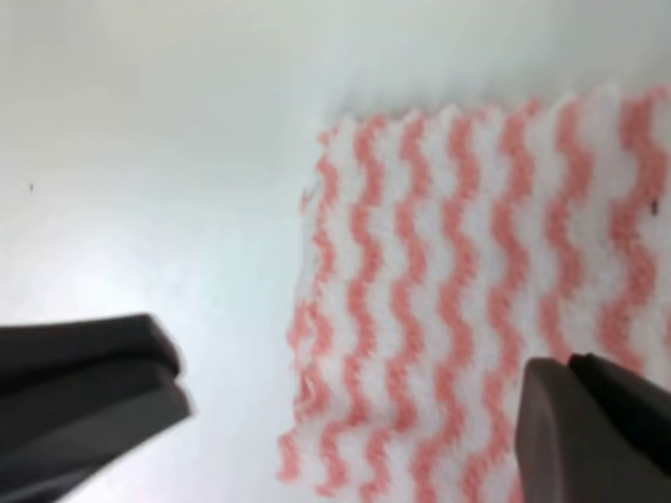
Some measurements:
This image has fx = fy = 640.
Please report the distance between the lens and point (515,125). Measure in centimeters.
17 cm
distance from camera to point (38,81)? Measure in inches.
12 in
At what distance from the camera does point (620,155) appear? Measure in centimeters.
16 cm
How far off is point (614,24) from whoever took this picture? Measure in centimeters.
15 cm
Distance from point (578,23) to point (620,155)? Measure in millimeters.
35 mm
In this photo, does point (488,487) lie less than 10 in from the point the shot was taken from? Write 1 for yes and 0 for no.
1
